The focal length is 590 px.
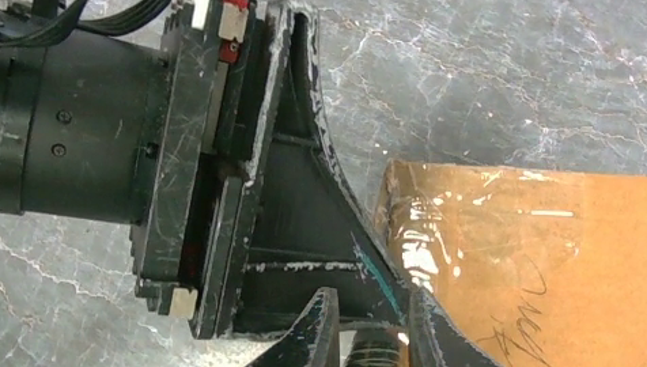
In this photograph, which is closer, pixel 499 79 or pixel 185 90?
pixel 185 90

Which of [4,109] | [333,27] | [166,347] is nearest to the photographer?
[4,109]

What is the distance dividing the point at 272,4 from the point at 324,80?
0.262 metres

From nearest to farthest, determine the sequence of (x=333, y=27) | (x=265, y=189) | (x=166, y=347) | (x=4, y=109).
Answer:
(x=4, y=109) < (x=265, y=189) < (x=166, y=347) < (x=333, y=27)

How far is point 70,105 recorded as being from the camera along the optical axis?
16.8 centimetres

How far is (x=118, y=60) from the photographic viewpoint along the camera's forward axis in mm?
177

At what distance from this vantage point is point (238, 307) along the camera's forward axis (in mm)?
184

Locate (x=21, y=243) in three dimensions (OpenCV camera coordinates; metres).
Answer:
(-0.212, 0.044, 0.435)

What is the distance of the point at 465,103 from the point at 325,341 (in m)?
0.332

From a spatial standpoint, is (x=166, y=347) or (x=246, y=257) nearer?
(x=246, y=257)

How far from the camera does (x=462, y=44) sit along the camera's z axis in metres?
0.423

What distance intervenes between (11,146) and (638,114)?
373 mm

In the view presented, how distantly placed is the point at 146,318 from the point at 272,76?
286mm

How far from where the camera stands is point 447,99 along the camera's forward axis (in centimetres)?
41.3

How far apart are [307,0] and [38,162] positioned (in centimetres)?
32.1

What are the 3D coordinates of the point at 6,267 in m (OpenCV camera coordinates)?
(-0.222, 0.060, 0.432)

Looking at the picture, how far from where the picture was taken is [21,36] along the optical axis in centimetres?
16.8

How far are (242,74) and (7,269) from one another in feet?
1.094

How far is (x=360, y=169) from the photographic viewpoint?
0.409 m

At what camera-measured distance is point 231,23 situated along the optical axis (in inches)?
6.71

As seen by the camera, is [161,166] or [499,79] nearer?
[161,166]

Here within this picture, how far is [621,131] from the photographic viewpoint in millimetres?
385

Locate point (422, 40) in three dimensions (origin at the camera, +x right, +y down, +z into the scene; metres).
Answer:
(0.072, -0.103, 0.430)
